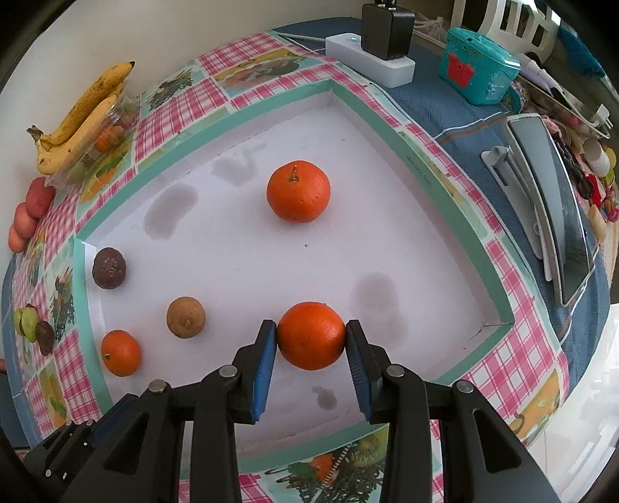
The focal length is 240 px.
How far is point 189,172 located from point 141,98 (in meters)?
0.29

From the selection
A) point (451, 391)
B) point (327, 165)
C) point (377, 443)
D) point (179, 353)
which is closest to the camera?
point (451, 391)

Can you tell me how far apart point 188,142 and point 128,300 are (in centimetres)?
14.1

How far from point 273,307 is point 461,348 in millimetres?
125

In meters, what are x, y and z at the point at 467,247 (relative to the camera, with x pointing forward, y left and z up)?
(0.123, -0.098, 0.011)

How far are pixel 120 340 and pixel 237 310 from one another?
0.10 metres

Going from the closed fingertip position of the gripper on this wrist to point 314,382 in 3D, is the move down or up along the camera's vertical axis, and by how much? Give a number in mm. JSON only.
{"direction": "down", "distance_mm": 33}

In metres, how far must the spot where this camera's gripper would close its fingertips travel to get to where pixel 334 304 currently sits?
0.02

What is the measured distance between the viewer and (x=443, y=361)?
0.12 metres

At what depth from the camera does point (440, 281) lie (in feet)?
0.45

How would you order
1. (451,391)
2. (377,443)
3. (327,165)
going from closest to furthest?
(451,391) → (377,443) → (327,165)

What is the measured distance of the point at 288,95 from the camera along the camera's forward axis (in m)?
0.16

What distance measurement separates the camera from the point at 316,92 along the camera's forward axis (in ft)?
0.55

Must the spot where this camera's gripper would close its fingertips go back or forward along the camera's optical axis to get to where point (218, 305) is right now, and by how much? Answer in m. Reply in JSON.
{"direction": "forward", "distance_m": 0.018}

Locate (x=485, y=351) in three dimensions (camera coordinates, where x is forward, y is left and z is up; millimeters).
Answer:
(98, -99, -48)

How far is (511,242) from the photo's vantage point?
0.453 ft

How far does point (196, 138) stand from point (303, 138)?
90mm

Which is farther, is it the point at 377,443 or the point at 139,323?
the point at 139,323

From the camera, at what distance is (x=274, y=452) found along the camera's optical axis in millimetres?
111

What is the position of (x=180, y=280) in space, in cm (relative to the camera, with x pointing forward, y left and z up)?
(15.5, 9.3, -1.1)

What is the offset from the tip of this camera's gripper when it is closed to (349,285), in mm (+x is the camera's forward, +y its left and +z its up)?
(13, -24, 25)

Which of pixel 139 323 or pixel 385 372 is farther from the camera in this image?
pixel 139 323

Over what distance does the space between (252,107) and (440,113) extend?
180 millimetres

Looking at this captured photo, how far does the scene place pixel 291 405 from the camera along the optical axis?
0.418 ft

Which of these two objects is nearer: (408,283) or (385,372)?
(385,372)

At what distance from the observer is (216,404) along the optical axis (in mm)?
60

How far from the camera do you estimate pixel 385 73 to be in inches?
7.07
